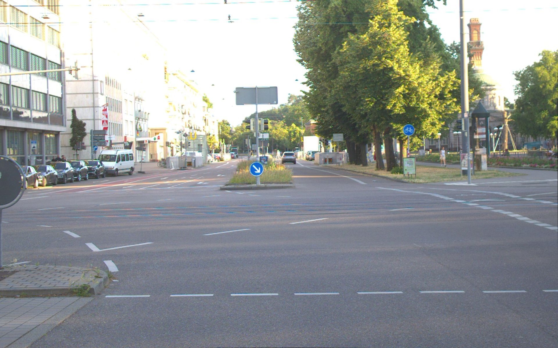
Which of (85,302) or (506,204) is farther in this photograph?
(506,204)

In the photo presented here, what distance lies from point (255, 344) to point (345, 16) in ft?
204

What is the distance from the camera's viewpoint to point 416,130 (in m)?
53.1

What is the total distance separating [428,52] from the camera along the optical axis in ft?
200

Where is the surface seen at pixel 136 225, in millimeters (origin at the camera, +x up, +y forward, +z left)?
(-1152, 20887, 2951)

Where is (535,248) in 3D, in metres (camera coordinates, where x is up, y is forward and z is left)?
(-1.24, 15.92, -4.12)

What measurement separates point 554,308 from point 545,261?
417 centimetres

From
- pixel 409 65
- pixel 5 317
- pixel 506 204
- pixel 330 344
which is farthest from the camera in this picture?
pixel 409 65

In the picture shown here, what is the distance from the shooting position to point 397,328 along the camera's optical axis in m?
9.02

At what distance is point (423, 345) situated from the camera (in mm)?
8227

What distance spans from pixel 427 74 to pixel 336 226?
133ft

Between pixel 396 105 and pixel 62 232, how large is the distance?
40.7m

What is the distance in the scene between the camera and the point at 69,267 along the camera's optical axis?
42.8ft

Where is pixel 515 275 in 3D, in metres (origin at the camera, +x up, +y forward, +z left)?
(-1.35, 12.87, -3.08)

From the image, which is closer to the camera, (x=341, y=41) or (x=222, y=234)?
(x=222, y=234)

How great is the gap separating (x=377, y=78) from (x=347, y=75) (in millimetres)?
13755

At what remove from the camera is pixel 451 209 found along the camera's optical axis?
23880 millimetres

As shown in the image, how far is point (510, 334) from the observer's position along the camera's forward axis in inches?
340

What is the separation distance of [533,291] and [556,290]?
33cm

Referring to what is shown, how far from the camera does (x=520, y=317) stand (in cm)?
951

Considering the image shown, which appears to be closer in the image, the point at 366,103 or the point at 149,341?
the point at 149,341

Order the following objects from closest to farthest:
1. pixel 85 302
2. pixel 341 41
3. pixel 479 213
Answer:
pixel 85 302 → pixel 479 213 → pixel 341 41

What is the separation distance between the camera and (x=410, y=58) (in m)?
58.5
